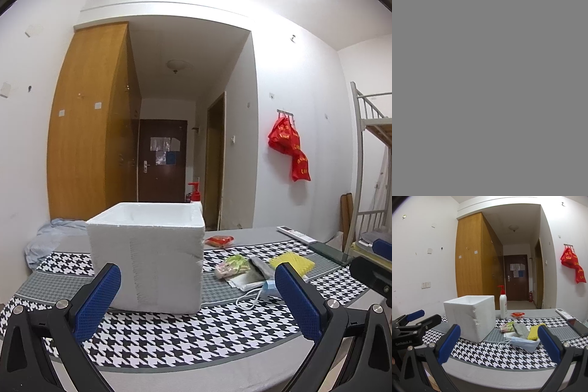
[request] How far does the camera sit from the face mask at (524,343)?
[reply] 24.5cm
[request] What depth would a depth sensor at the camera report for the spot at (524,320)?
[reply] 48.7cm
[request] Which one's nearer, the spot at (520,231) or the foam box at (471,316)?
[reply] The foam box at (471,316)
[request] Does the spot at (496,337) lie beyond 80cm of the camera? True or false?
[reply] False
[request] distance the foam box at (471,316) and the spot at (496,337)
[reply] 14.7cm
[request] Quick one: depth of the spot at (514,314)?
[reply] 55.8cm
